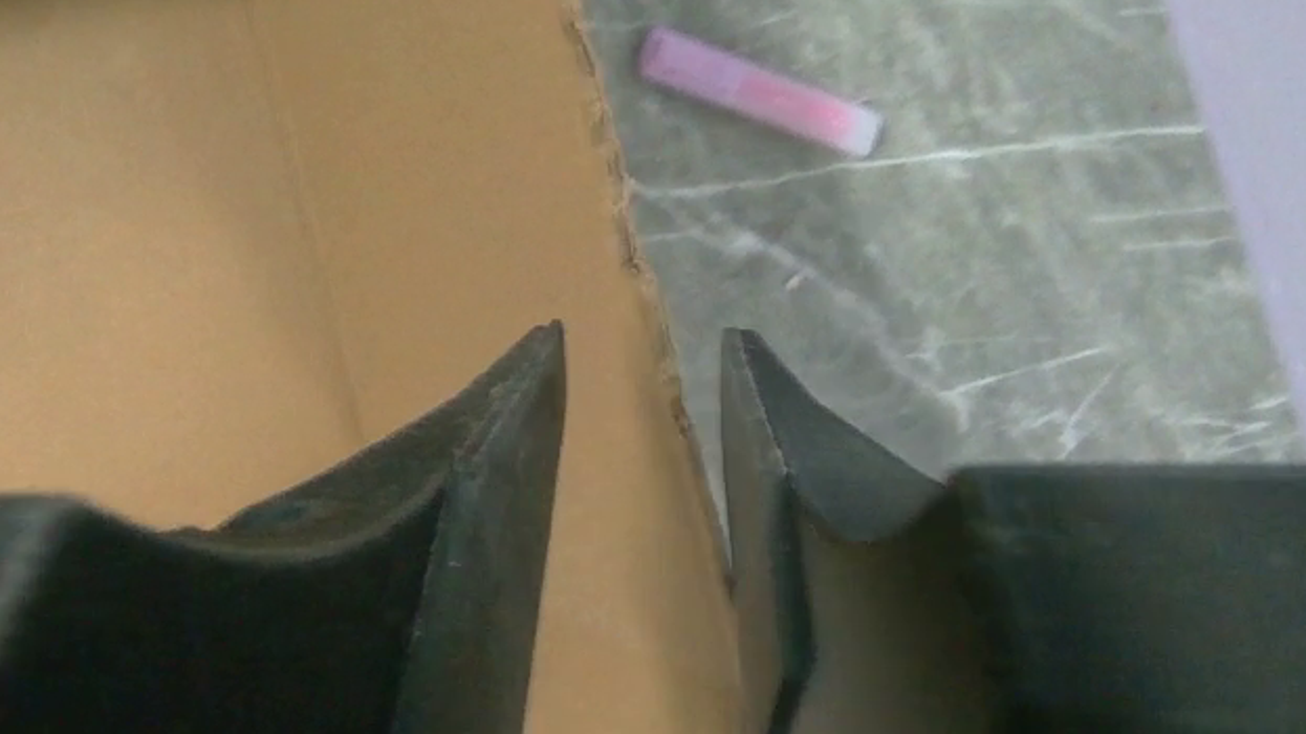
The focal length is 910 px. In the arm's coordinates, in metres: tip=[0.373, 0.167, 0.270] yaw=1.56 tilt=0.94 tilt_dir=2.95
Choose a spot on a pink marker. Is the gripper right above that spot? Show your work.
Pink marker: at (684, 61)
Where the gripper would land: (602, 332)
Gap right in the picture ≈ 0.069 m
Gap up in the picture ≈ 0.108 m
Picture right, in the arm's axes = (cos(yaw), sin(yaw)) = (cos(1.56), sin(1.56)) = (0.011, 1.000)
Picture up, in the arm's axes = (-sin(yaw), cos(yaw)) = (-1.000, 0.011)
Move = gap right × picture right + gap up × picture up = 0.069 × (0.011, 1.000) + 0.108 × (-1.000, 0.011) = (-0.107, 0.070) m
Goal = tip + move = (0.373, 0.167) + (-0.107, 0.070) = (0.266, 0.237) m
Distance to move = √((-0.107)² + 0.070²) = 0.128 m
Lined up (within 0.02 m)? 0.128 ≥ 0.02, so no
